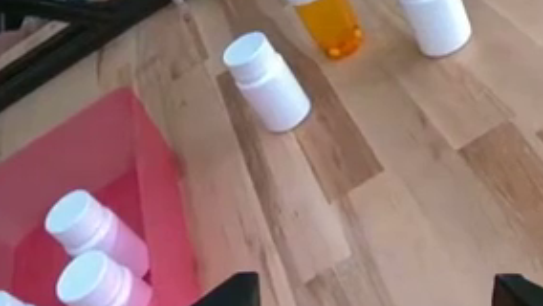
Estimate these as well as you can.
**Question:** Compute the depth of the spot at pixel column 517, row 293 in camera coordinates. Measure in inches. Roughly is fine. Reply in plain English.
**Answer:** From where the picture was taken, the spot at pixel column 517, row 293 is about 4 inches away.

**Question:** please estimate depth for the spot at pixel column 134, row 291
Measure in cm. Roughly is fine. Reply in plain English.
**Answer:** In camera coordinates, the spot at pixel column 134, row 291 has a depth of 38 centimetres.

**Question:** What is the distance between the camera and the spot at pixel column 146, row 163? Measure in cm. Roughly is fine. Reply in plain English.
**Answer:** Relative to the camera, the spot at pixel column 146, row 163 sits at a depth of 45 centimetres.

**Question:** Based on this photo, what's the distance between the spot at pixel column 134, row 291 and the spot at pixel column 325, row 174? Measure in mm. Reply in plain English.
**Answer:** The spot at pixel column 134, row 291 and the spot at pixel column 325, row 174 sit about 149 millimetres from each other.

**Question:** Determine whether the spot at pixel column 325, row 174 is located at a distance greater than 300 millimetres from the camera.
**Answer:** Yes.

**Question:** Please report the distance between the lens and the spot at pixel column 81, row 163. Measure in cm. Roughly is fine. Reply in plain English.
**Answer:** In this image, the depth of the spot at pixel column 81, row 163 is roughly 55 centimetres.

